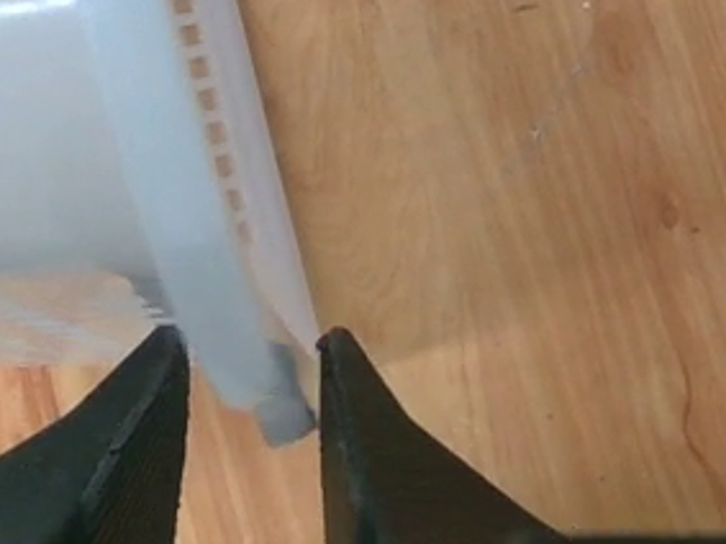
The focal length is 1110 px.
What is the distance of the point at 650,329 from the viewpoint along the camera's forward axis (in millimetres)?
311

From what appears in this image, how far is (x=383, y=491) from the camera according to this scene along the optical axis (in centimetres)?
9.3

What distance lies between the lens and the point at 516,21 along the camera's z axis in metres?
0.32

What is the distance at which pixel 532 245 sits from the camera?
0.32 m

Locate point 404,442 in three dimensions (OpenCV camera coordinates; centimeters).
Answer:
(0.4, 1.6, 10.5)

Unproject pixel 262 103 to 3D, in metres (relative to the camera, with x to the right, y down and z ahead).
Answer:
(-0.031, -0.051, 0.331)

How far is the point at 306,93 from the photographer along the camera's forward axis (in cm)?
33.4

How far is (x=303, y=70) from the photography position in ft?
1.10

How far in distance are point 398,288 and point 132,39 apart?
0.21 metres

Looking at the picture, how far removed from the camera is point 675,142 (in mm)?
312

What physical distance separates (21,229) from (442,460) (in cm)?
6.9

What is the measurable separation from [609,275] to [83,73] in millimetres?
218

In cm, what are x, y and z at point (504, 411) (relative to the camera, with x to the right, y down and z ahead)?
(3.9, 3.9, 31.7)

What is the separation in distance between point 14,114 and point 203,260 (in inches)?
1.11

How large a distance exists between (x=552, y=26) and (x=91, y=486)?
0.842 ft

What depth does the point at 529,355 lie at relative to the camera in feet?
1.04

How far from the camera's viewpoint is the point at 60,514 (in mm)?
86
